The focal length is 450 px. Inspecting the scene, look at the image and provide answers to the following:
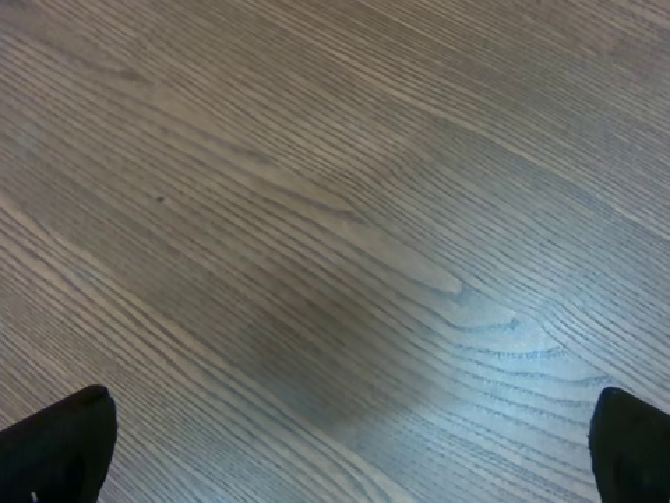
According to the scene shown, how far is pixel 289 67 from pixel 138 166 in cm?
12.3

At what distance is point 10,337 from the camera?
12.02 inches

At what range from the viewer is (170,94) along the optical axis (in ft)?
1.035

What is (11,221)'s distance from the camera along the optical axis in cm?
31.6

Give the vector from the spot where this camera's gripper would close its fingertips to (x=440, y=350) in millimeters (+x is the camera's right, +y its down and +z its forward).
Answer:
(63, 26, 181)

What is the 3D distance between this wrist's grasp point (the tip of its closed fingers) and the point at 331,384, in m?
0.192

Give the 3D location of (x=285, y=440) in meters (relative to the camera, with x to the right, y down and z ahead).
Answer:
(-0.030, 0.116, 0.279)

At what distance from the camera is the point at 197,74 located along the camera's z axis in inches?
12.41

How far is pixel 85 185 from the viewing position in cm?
31.4

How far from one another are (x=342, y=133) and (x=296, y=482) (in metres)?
0.222

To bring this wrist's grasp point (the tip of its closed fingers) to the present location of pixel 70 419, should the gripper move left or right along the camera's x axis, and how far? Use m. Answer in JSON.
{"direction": "left", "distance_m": 0.046}

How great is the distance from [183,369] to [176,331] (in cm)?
2.4

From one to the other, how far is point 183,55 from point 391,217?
185mm

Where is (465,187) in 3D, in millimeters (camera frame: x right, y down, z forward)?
(83, -40, 287)

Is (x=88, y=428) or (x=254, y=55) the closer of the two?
(x=88, y=428)

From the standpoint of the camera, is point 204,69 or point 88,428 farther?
point 204,69

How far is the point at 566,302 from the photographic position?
10.71 inches

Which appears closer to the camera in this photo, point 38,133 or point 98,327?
point 98,327

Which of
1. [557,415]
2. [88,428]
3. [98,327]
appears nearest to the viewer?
[88,428]

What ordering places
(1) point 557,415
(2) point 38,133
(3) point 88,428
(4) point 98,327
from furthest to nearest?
1. (2) point 38,133
2. (4) point 98,327
3. (1) point 557,415
4. (3) point 88,428

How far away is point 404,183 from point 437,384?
0.127 metres

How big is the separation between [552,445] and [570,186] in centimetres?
15.7

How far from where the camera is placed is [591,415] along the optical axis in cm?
8.7

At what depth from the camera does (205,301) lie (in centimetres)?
29.5

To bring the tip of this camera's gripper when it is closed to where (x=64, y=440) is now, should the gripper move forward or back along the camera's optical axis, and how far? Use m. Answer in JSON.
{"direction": "back", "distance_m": 0.018}

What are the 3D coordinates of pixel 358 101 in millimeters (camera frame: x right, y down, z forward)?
(15, -100, 301)

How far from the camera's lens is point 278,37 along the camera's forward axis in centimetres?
31.2
